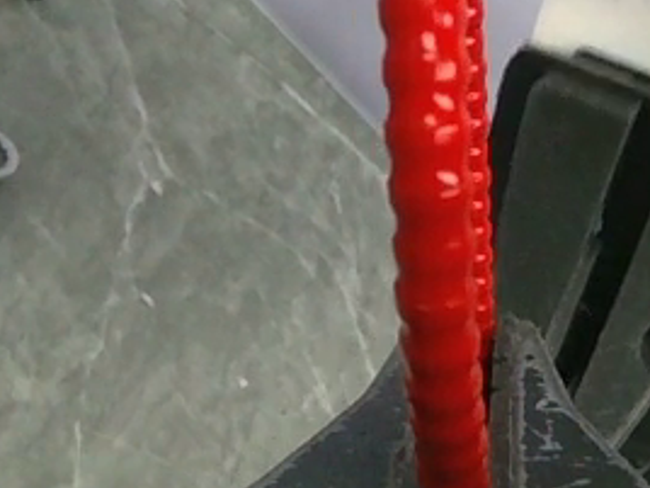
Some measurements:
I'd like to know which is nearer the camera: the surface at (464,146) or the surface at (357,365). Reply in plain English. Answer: Between the surface at (464,146) and the surface at (357,365), the one closer to the camera is the surface at (464,146).
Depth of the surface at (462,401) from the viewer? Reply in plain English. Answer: From the lens, the surface at (462,401) is about 9.2 cm away.
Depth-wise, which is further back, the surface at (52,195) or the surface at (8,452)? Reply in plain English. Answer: Of the surface at (52,195) and the surface at (8,452), the more remote from the camera is the surface at (52,195).
